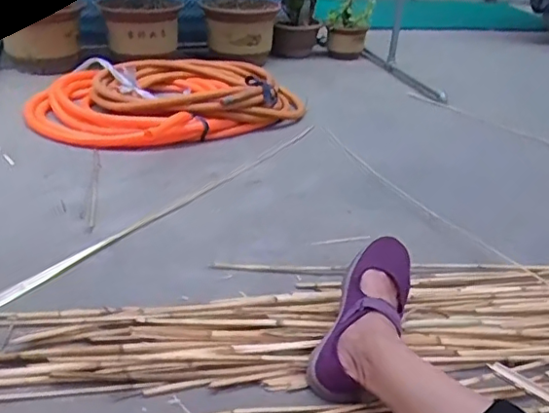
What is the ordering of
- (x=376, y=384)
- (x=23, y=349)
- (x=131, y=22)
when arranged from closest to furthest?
1. (x=376, y=384)
2. (x=23, y=349)
3. (x=131, y=22)

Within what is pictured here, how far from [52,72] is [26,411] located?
60.16 inches

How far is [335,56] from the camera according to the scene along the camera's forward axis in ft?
8.171

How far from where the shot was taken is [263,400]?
78.3 cm

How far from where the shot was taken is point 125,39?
203.8 cm

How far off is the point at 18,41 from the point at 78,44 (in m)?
0.192

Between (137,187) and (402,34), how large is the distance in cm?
138.5

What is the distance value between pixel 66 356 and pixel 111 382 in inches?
2.94

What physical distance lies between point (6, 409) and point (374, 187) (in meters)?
0.848

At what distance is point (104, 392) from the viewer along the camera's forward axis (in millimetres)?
769

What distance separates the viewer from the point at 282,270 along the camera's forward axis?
1.044 m

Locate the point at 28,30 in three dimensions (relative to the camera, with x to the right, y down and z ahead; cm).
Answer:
(-82.1, -58.7, 194.3)

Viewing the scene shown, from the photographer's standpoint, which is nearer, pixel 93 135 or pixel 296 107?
pixel 93 135

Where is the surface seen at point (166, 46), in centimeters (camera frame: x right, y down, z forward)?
(-39.1, -58.3, 211.8)

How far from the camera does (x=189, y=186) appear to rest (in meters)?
1.333

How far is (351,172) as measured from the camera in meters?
1.317

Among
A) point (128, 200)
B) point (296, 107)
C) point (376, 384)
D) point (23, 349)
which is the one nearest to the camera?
point (376, 384)

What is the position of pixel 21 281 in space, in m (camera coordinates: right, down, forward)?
(-0.417, 0.125, 0.961)

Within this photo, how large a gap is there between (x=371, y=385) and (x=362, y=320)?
8.4 cm

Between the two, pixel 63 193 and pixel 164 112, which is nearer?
pixel 63 193

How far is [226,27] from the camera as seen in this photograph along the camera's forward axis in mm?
2180

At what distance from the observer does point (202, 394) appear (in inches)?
30.27

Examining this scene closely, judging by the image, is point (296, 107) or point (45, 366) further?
point (296, 107)
